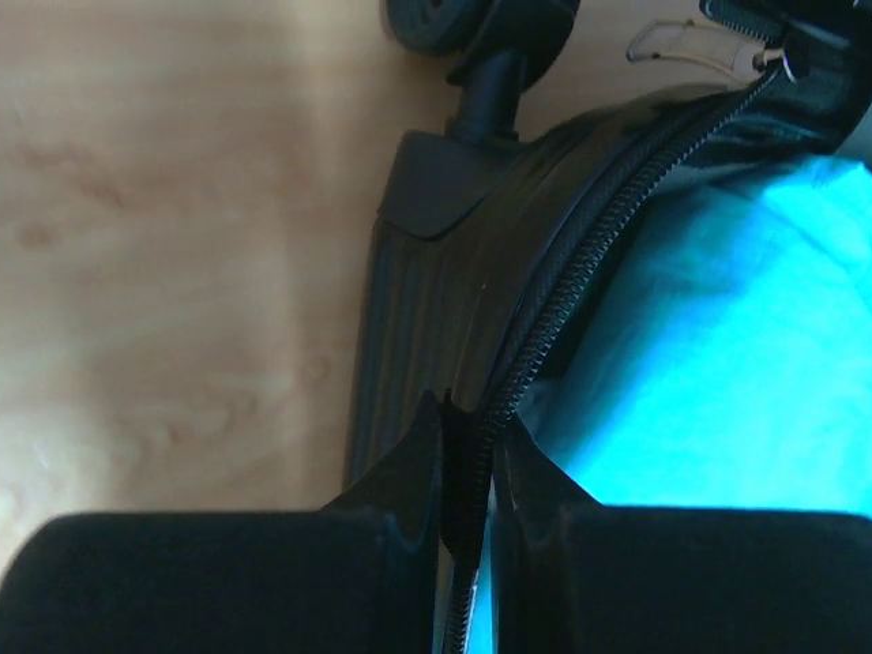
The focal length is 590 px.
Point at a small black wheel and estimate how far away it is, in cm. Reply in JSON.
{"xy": [446, 34], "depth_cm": 18.9}
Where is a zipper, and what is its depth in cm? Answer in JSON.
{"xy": [470, 493], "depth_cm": 11.1}
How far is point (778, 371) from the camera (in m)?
0.21
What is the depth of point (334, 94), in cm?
19.0
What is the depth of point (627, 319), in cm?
19.7
